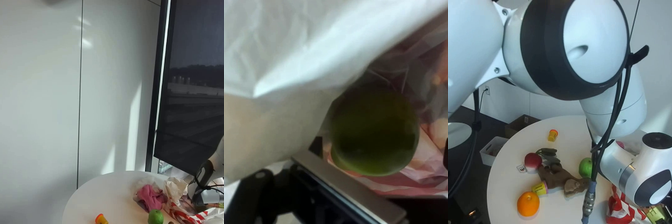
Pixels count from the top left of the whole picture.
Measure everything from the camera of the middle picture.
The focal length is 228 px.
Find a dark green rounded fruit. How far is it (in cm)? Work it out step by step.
Pixel: (374, 133)
Endpoints: (328, 128), (419, 132)
Span in the image = sqrt((419 - 328)^2 + (132 - 128)^2) = 91 px
Physical span ≈ 6.1 cm
Depth = focal length * physical span / span in the image = 228 * 6.1 / 91 = 15.3 cm
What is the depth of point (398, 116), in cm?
14.5
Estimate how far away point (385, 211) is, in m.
0.073
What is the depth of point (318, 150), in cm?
13.8
